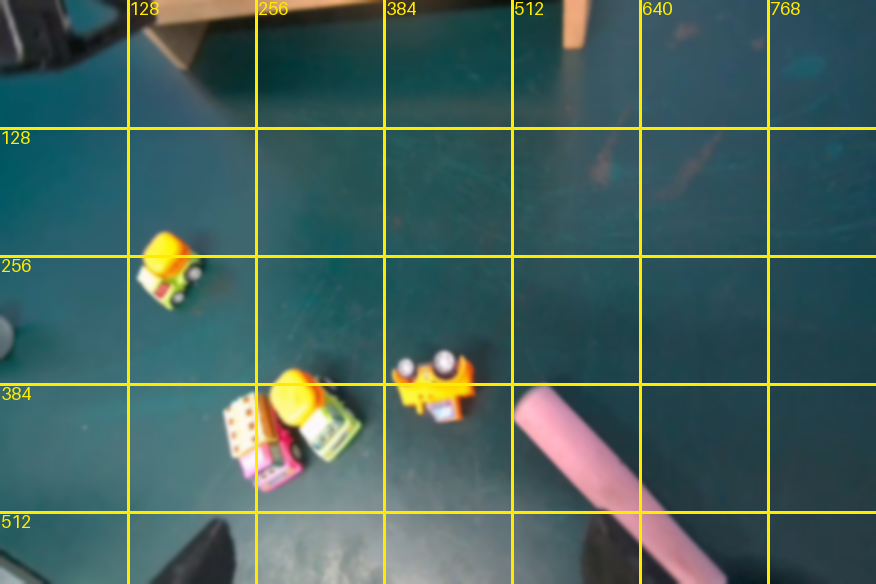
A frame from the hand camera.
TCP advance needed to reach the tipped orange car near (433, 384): 5.0 inches
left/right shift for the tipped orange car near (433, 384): Right by 0.9 inches
